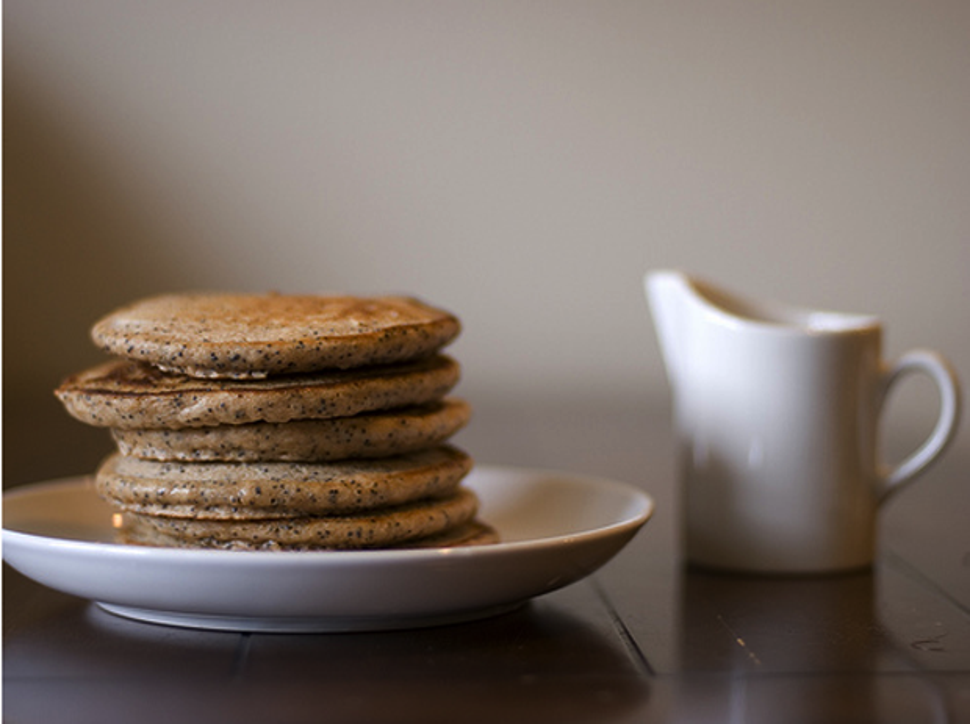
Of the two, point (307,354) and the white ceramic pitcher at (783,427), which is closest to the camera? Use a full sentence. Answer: Checking point (307,354) against the white ceramic pitcher at (783,427), the one with less depth is point (307,354).
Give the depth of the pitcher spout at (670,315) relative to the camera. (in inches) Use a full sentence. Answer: The z-distance from the camera to the pitcher spout at (670,315) is 26.3in.
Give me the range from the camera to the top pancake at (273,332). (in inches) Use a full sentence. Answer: Relative to the camera, the top pancake at (273,332) sits at a depth of 21.0in.
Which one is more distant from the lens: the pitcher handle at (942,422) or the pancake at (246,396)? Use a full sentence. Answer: Depth comparison of the pitcher handle at (942,422) and the pancake at (246,396): the farther is the pitcher handle.
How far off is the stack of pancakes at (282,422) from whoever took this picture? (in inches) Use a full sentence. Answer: The distance from the camera to the stack of pancakes at (282,422) comes out to 20.9in.
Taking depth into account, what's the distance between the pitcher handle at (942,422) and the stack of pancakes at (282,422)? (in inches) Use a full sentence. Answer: The distance of the pitcher handle at (942,422) from the stack of pancakes at (282,422) is about 9.6in.
